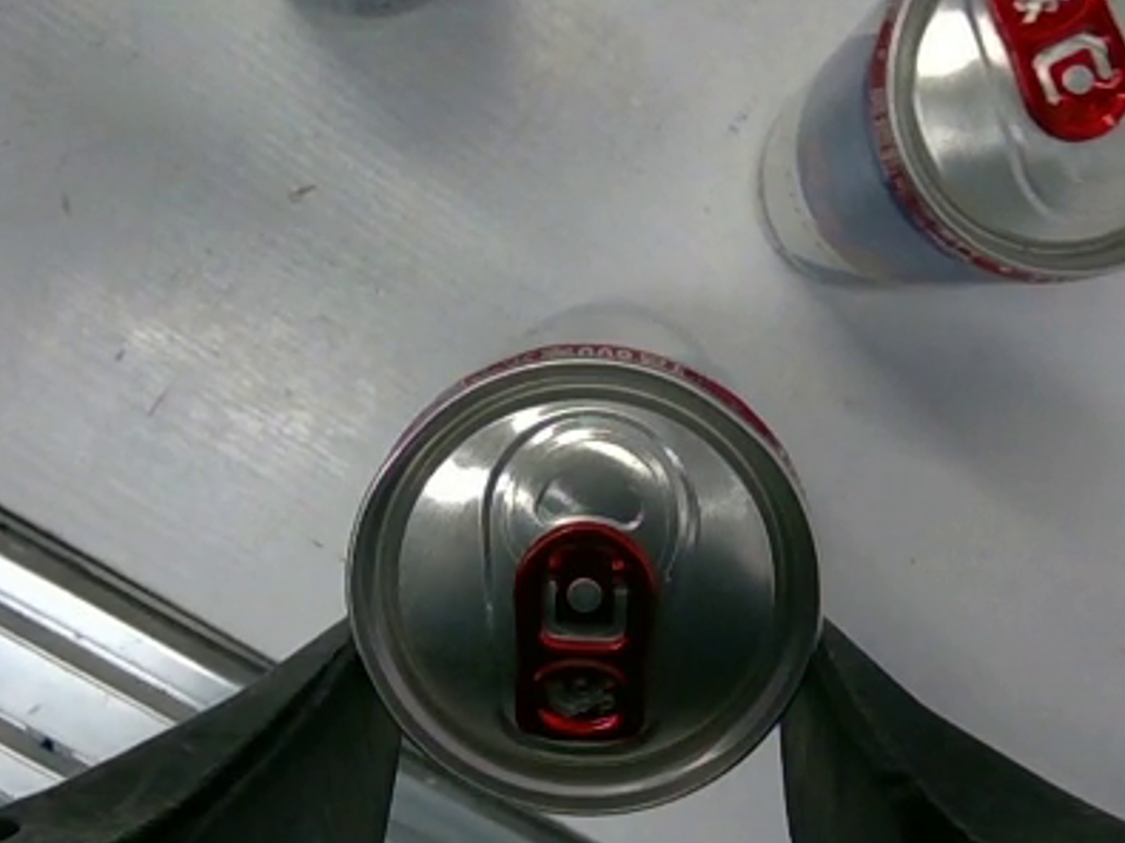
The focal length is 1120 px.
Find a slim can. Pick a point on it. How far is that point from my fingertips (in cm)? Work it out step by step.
Where the fingertips would meet: pixel (589, 635), depth ≈ 14.9 cm
Slim can: pixel (585, 588), depth ≈ 12.4 cm
Forward = object depth − fingertip depth = 12.4 − 14.9 = -2.5 cm
Right of the fingertips ≈ 0.0 cm
Down from the fingertips ≈ -0.8 cm
Distance = √(forward² + right² + down²) = √((-2.5)² + 0.0² + (-0.8)²) = 2.6 cm
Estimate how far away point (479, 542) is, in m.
0.124
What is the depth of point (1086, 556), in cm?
29.4
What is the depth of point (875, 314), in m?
0.282
